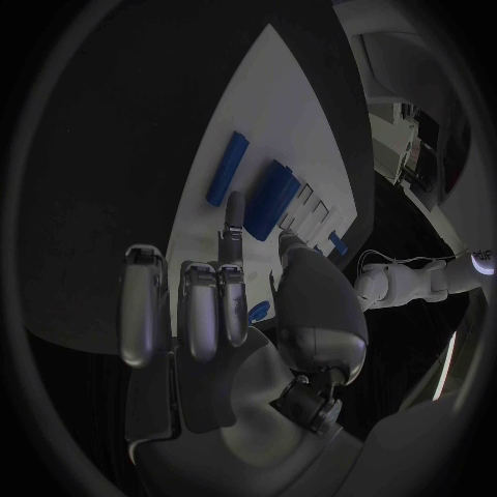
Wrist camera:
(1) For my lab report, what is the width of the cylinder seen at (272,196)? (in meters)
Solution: 0.033 m
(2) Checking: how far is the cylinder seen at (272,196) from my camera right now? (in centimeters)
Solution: 11.8 cm
